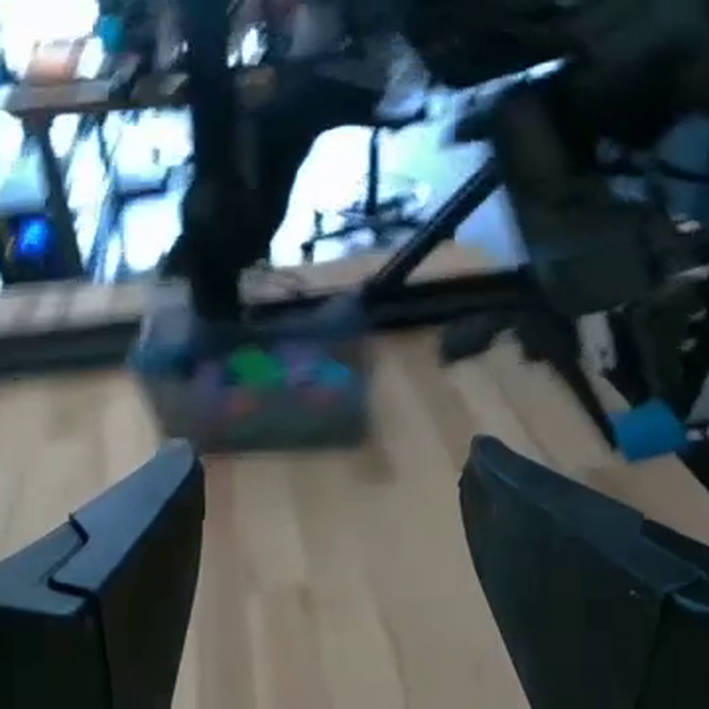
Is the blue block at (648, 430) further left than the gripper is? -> No
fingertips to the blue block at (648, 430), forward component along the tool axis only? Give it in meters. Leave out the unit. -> 0.209
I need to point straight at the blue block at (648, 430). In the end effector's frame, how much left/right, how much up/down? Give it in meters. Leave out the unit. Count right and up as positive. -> 0.190, -0.094
